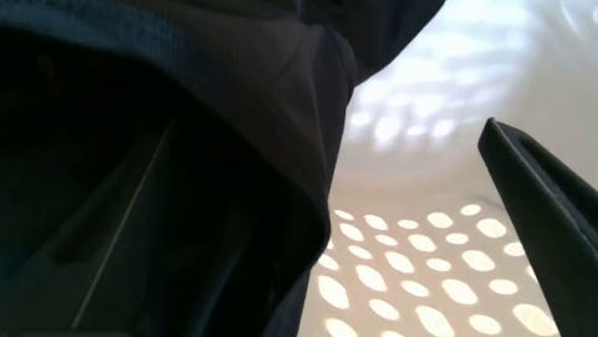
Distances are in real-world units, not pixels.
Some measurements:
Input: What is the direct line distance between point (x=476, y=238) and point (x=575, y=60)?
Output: 0.200 m
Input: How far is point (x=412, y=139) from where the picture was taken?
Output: 0.416 m
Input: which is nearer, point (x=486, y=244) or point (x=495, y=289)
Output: point (x=495, y=289)
